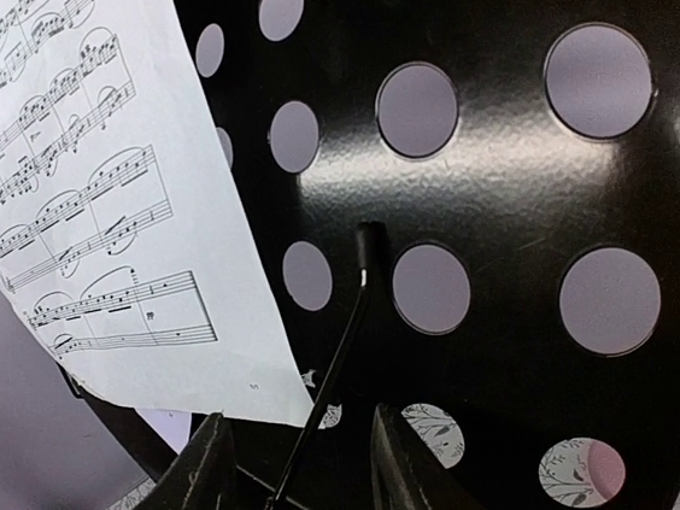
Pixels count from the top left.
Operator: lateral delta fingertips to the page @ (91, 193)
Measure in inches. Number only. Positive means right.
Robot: -3.3
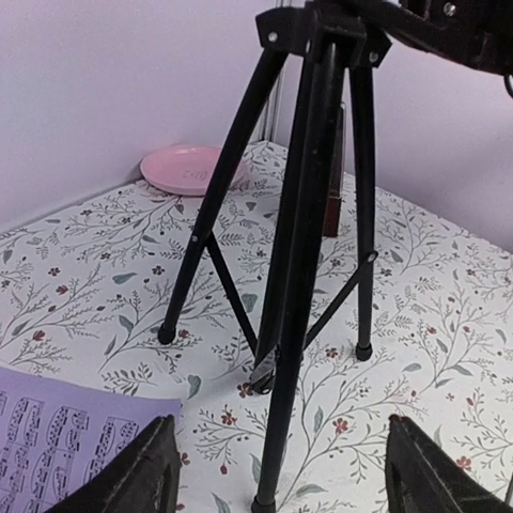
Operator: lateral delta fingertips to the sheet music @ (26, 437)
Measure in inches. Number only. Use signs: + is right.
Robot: -8.9
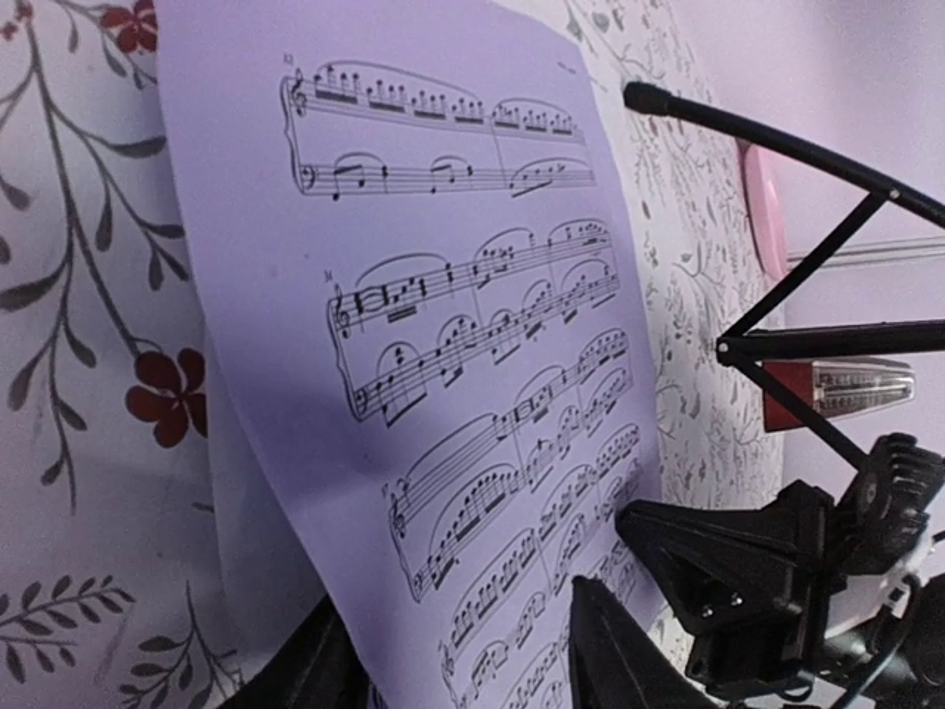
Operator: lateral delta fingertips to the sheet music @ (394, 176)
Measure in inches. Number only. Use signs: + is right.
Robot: -0.7
